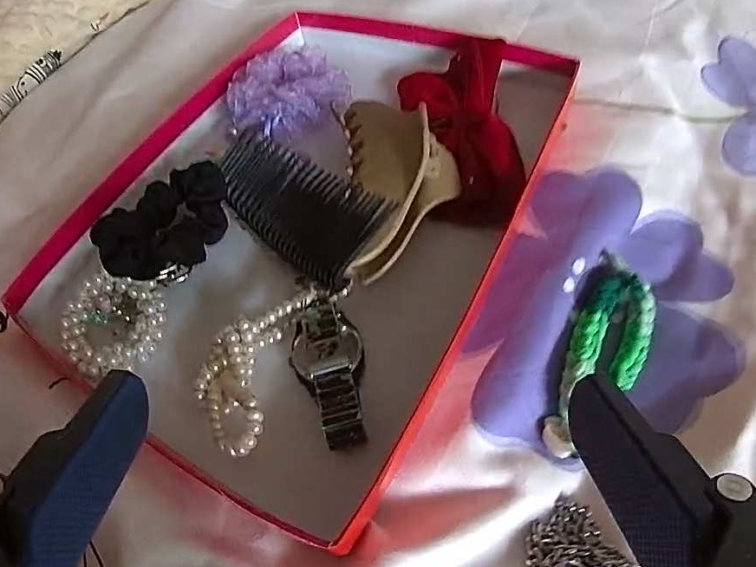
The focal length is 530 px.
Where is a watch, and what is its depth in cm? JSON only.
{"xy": [335, 368], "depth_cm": 20.2}
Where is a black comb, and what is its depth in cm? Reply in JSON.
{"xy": [300, 211], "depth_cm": 24.9}
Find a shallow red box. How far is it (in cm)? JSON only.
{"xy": [430, 38], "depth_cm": 33.8}
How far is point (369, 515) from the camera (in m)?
0.166
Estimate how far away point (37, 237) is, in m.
0.295
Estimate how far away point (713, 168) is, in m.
0.270
